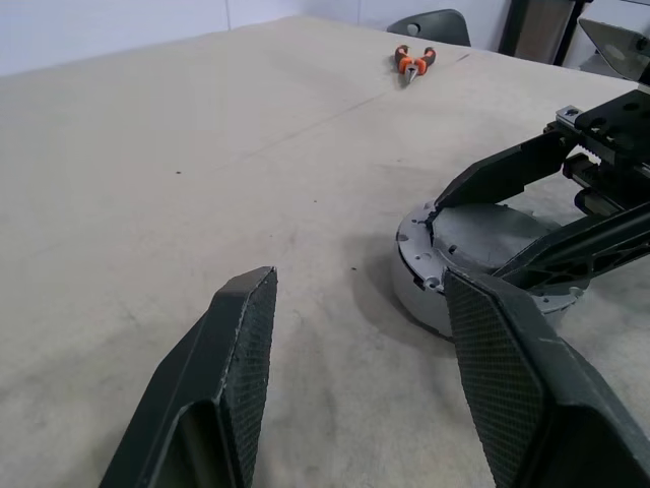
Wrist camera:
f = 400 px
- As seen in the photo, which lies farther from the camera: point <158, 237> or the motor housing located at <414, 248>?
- point <158, 237>
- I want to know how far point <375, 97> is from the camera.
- around 486 mm
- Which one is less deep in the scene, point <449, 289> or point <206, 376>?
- point <206, 376>
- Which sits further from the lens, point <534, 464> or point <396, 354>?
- point <396, 354>
